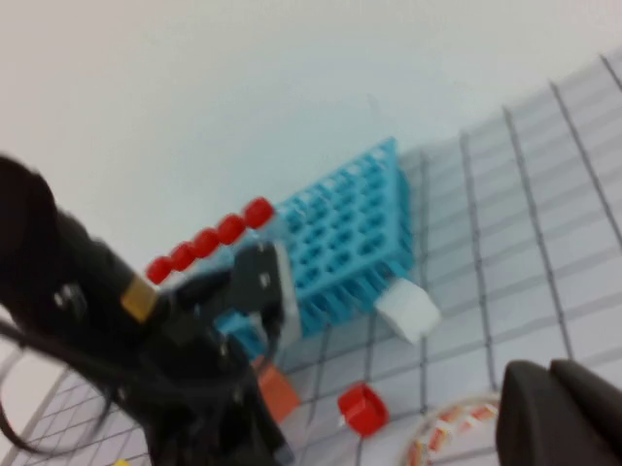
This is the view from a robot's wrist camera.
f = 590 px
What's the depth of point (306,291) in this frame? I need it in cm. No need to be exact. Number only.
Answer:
43
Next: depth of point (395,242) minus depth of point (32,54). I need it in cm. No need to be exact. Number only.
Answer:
-17
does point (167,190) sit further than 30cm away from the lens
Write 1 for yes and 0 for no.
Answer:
1
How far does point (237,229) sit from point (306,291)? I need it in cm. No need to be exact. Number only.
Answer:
9
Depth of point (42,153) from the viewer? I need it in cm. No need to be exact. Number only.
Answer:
65
